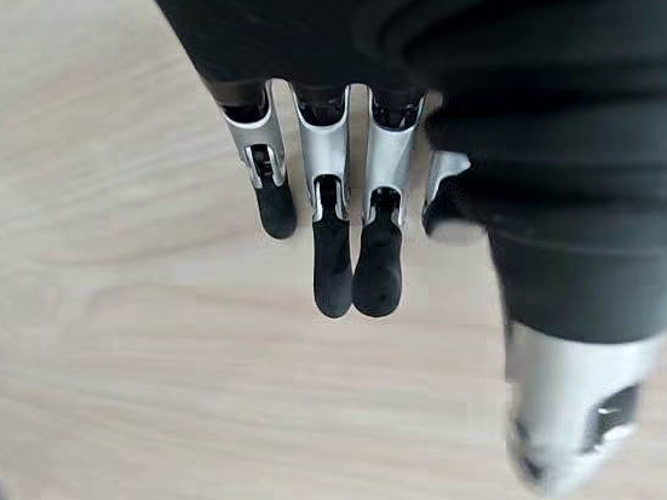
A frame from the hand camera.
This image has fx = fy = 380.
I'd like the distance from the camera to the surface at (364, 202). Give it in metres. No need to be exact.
0.14 metres.
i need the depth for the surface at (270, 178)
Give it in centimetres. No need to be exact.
15 centimetres.
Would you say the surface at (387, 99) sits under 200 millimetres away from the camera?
Yes.
